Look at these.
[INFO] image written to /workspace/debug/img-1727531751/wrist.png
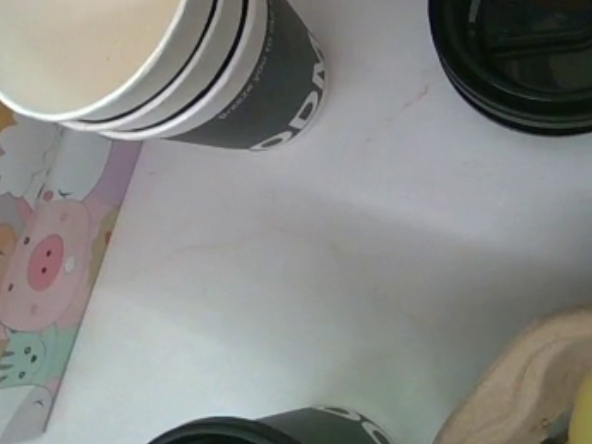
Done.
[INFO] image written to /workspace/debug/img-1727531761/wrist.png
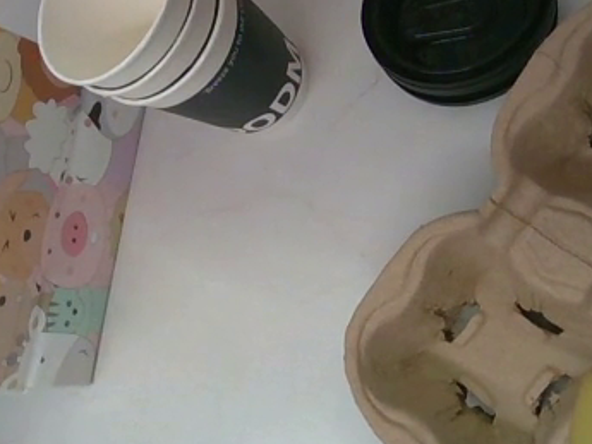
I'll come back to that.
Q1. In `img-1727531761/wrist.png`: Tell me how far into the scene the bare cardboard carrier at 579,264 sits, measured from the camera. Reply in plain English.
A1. I'd say 262 millimeters.

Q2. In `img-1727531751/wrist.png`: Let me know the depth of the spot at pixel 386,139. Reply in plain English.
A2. It's about 301 millimeters away.

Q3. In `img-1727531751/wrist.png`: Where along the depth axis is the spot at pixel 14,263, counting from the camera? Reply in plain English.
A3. That's 294 millimeters.

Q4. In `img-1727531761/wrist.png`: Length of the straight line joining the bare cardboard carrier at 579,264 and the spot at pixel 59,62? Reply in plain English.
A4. 242 millimeters or so.

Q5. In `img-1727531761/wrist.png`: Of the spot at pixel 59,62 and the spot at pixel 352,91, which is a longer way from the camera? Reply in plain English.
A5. That would be the spot at pixel 352,91.

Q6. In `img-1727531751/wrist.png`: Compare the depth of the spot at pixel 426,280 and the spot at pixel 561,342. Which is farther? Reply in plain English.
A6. The spot at pixel 426,280 is deeper.

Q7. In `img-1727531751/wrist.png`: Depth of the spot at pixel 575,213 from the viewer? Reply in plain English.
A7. It's roughly 272 millimeters from the lens.

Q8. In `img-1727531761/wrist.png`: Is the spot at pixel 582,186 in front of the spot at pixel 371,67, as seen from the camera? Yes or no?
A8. Yes.

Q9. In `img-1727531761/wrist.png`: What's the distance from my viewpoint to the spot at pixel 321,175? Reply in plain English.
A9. Approximately 392 millimeters.

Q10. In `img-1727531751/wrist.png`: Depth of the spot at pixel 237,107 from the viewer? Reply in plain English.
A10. Maybe 235 millimeters.

